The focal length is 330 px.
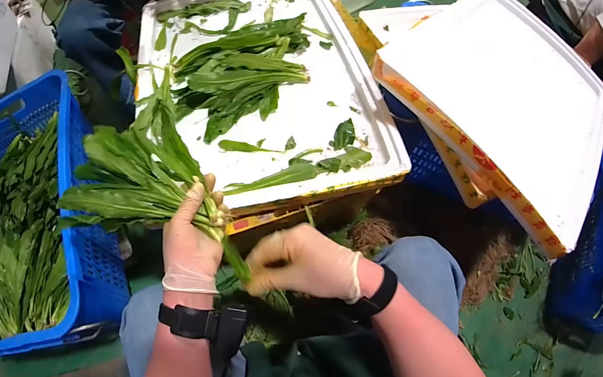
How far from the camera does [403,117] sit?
61.0 centimetres

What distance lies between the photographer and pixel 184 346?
321 mm

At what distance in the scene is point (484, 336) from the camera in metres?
0.75

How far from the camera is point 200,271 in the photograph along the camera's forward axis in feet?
1.15

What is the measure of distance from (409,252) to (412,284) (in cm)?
4.2

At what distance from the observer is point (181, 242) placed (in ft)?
1.16

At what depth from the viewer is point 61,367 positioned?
0.64 m

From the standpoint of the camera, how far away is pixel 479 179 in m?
0.48

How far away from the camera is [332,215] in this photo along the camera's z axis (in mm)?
742

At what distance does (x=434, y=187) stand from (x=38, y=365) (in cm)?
120.2

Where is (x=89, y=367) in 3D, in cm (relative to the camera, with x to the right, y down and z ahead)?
(-56.0, 50.4, 67.3)

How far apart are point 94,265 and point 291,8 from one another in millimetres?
720

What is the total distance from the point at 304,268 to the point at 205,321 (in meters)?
0.13

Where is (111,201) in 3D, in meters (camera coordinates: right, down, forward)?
(-0.233, 0.016, 0.359)

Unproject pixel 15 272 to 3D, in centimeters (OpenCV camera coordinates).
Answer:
(-55.3, 17.0, 45.4)

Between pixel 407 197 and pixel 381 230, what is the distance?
103mm

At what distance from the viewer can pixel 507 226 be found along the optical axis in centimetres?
80.8

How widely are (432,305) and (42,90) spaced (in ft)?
2.96
